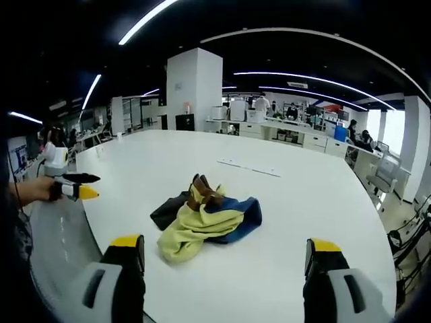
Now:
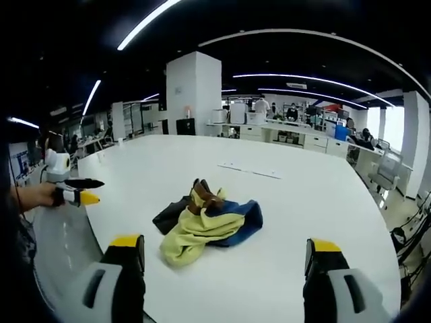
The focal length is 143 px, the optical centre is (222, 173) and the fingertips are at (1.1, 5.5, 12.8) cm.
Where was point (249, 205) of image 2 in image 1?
[248, 202]
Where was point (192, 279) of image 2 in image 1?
[190, 276]
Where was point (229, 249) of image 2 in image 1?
[228, 246]
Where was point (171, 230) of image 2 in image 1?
[169, 226]
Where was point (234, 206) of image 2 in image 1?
[234, 203]
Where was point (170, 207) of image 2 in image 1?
[168, 202]
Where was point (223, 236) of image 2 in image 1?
[222, 233]
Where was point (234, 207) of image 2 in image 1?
[234, 204]
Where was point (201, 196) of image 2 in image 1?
[200, 192]
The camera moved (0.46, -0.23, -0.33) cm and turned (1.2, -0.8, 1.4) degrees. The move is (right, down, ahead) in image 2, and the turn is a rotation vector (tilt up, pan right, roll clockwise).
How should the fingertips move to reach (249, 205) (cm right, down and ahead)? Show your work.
In image 1: (248, 202)
Lens distortion: small
With the camera's turn undone = (248, 202) rotated by (-1.2, 0.8, -1.4) degrees = (251, 205)
Shift in x = 251 - 249 = 2 px, too small to triangulate
Estimated depth: about 30.0 cm
Right of the camera: about 5.9 cm
Down from the camera: about 7.0 cm
From the fingertips = (right, down, depth) - fingertips = (5.9, 7.0, 30.0) - (1.1, 5.5, 12.8) = (4.8, 1.5, 17.2) cm
Is that point where the fingertips would close? no
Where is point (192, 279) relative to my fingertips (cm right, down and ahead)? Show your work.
In image 1: (190, 276)
Lens distortion: too large to triangulate
Estimated depth: about 18.9 cm
Right of the camera: about -5.1 cm
Down from the camera: about 18.1 cm
From the fingertips = (right, down, depth) - fingertips = (-5.1, 18.1, 18.9) - (1.1, 5.5, 12.8) = (-6.2, 12.6, 6.1) cm
Is that point where the fingertips would close? no
